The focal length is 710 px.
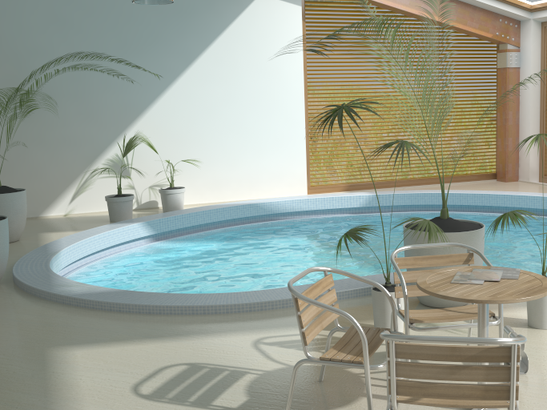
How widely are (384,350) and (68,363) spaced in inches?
82.9

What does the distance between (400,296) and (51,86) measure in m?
8.09

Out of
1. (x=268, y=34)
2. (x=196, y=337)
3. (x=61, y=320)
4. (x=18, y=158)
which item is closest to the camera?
(x=196, y=337)

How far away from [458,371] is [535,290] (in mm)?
817

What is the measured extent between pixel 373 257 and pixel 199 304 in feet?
11.3

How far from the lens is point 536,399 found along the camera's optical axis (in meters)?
3.87

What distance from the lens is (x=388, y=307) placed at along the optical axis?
16.4 ft

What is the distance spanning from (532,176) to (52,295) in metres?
9.81

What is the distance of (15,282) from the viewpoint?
704 centimetres

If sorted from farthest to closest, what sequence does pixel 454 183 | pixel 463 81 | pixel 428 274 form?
pixel 463 81 > pixel 454 183 > pixel 428 274

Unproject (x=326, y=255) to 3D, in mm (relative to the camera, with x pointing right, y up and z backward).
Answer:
(665, -639, -8897)

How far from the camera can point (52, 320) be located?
5816mm

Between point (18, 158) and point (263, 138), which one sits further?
point (263, 138)

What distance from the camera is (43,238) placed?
9.47 m

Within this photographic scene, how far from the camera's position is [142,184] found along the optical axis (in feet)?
38.1

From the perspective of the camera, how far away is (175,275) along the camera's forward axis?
825 cm

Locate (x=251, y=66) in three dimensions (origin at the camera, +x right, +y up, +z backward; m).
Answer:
(-0.37, 2.31, -11.93)

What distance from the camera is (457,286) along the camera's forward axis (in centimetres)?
360

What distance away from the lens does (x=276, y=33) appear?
39.4ft

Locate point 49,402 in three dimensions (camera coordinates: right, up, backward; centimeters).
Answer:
(-129, -114, -422)

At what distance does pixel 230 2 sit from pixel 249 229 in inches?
148

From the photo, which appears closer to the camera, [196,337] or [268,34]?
[196,337]

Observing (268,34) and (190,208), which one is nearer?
(190,208)
